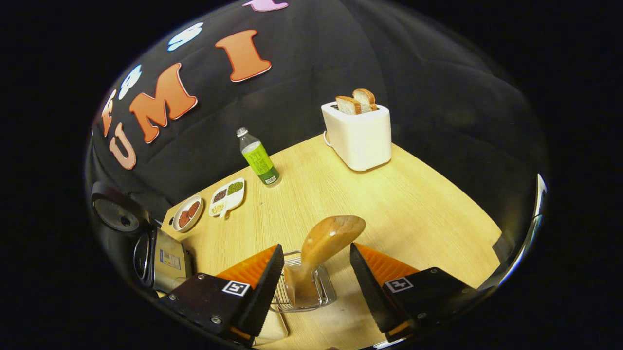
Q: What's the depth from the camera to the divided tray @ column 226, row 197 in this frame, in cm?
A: 47.7 centimetres
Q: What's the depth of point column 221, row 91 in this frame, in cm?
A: 42.2 centimetres
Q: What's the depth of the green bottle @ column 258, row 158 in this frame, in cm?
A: 38.6 centimetres
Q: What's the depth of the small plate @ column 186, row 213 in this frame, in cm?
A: 49.1 centimetres
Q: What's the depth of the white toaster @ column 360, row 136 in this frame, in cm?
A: 30.3 centimetres
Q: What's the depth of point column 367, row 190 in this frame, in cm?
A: 33.0 centimetres
